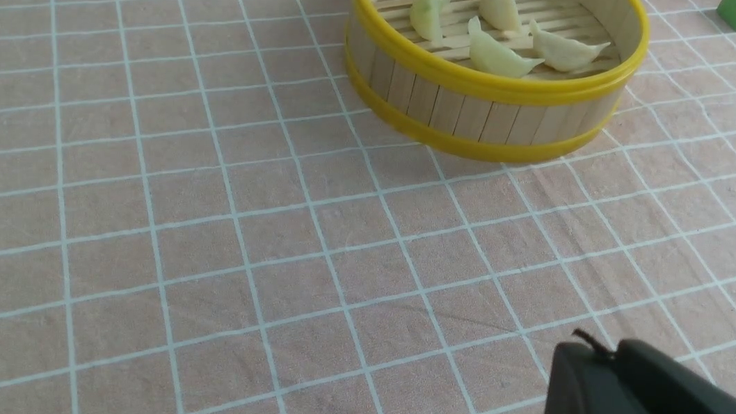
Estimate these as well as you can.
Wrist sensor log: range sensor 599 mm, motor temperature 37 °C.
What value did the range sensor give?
599 mm
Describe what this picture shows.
A round, yellow-rimmed steamer basket holding pale dumpling-like pieces sits on a tiled-looking surface, with part of a dark gripper at the bottom right.
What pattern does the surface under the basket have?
It has a grid of pale lines over brownish squares, like tiles.
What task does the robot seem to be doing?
Handling dumplings in a steamer
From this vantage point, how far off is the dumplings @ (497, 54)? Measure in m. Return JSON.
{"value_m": 0.469}
